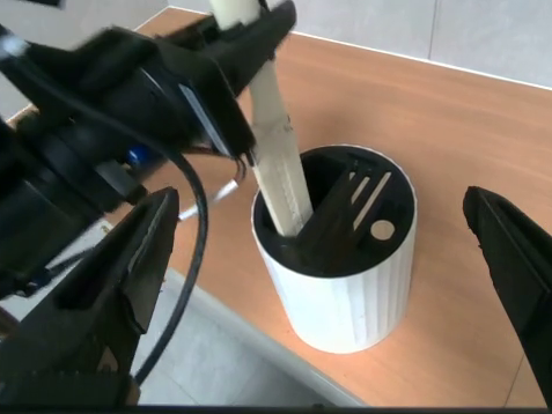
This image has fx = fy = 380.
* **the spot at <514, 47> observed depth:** 60.1 cm
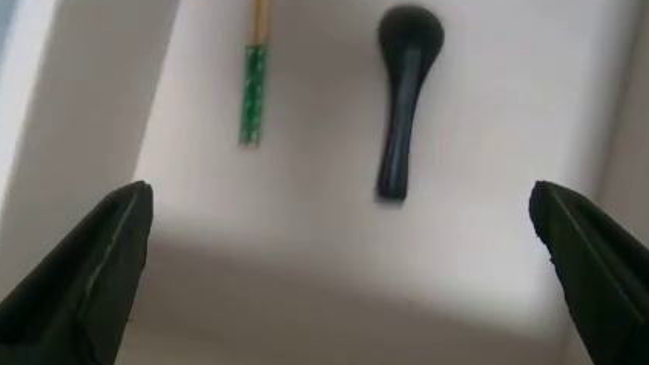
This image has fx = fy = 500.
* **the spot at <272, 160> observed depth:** 37.6 cm
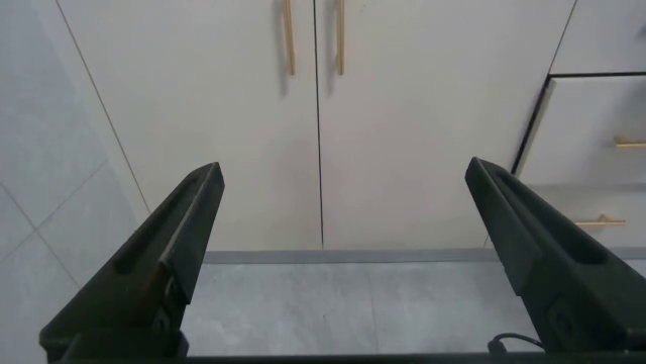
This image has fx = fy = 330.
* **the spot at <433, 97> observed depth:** 59.8 cm
